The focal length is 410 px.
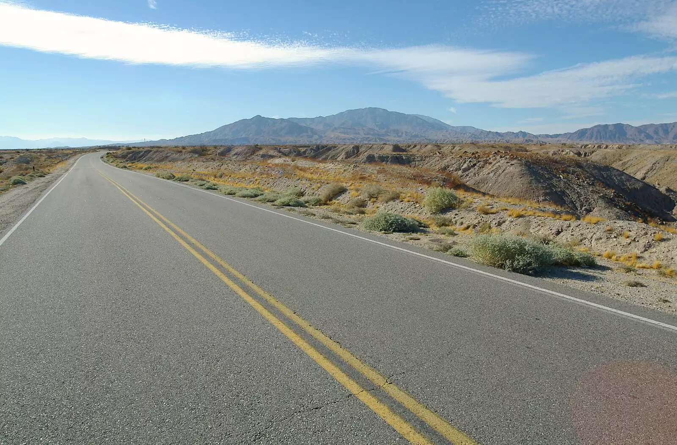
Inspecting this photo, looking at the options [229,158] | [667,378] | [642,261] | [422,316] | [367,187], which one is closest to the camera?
[667,378]

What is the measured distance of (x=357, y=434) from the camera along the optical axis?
283 centimetres

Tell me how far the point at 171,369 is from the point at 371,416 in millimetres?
1896

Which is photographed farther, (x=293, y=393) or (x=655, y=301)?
(x=655, y=301)

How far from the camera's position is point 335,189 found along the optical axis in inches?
789

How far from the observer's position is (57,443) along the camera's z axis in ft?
9.16

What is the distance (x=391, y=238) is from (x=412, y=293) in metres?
4.75

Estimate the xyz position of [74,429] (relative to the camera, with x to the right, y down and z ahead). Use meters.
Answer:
(-1.87, 1.47, 2.92)

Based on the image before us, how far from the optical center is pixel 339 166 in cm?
3822

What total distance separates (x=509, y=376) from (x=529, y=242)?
483cm

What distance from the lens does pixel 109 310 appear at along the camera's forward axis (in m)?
5.18

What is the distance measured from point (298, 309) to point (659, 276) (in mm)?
7143

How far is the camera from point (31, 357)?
3.97 metres

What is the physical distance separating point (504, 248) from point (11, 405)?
714 centimetres

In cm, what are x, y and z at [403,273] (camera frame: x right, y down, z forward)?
(108, 85, 693)

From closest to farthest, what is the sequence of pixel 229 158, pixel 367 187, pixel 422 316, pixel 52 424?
pixel 52 424 < pixel 422 316 < pixel 367 187 < pixel 229 158

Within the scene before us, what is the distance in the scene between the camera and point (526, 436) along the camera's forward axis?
112 inches

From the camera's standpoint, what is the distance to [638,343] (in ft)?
14.1

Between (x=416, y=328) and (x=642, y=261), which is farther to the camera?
(x=642, y=261)

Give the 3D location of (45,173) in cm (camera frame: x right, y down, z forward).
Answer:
(-3299, -558, 4650)

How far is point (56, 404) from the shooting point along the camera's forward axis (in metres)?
3.22

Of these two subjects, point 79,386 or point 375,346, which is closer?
point 79,386

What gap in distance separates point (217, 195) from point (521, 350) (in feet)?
61.3
